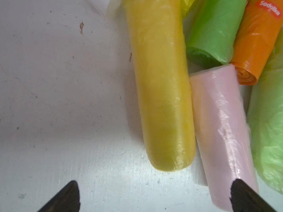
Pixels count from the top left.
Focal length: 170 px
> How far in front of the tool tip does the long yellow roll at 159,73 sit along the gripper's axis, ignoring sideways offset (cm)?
approx. 7.4cm
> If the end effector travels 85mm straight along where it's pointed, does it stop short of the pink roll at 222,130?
no
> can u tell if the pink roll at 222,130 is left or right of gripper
right
